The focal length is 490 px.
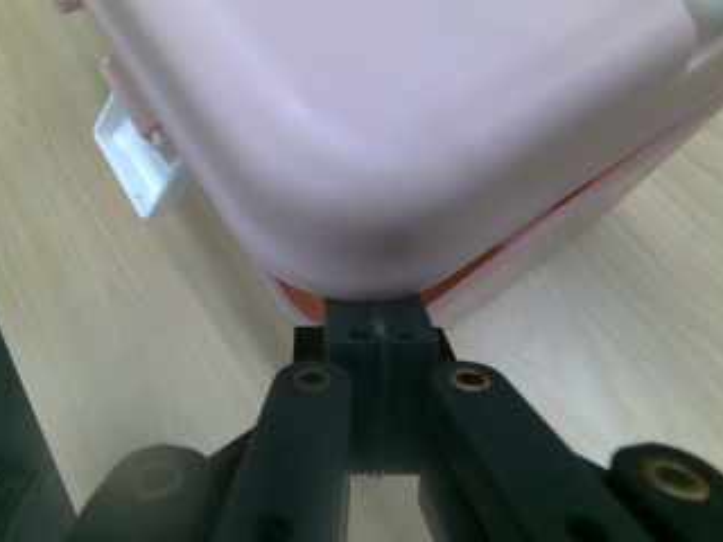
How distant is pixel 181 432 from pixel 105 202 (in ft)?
0.47

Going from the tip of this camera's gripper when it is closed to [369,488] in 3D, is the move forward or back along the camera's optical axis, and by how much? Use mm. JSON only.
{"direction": "forward", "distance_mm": 117}

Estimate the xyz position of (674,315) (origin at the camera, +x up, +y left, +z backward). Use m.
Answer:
(-0.020, -0.141, -0.234)

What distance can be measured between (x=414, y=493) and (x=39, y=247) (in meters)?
0.25

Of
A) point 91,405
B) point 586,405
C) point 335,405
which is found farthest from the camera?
point 91,405

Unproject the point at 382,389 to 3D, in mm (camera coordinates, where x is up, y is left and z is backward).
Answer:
(-20, -3, -83)

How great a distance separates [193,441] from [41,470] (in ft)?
0.70

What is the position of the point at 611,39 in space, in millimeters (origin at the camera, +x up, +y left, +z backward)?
(36, -39, -80)

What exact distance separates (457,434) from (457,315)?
7.10 inches

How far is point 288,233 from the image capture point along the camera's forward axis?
3.16 inches

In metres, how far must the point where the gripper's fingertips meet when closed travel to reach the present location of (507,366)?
0.15

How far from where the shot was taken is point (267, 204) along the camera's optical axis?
0.258 feet

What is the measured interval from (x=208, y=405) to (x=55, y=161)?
0.19m

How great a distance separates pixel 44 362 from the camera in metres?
0.26

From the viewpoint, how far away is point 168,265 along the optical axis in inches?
10.55

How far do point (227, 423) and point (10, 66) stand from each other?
292mm

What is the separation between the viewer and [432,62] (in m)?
0.08

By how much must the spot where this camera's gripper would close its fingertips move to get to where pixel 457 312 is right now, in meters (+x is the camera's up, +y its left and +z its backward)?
(-0.014, -0.046, -0.129)

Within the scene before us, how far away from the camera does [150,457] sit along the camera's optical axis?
0.06 m

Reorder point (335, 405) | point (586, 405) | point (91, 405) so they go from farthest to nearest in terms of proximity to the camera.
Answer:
1. point (91, 405)
2. point (586, 405)
3. point (335, 405)

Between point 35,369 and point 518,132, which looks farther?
point 35,369

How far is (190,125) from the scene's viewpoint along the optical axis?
0.282 ft

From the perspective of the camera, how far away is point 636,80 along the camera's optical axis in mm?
82

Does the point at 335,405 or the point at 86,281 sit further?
the point at 86,281

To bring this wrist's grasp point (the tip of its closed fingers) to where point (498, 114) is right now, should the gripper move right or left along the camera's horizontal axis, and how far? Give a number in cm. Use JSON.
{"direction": "right", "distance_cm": 2.1}

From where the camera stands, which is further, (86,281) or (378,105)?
(86,281)

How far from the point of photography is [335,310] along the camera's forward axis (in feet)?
0.30
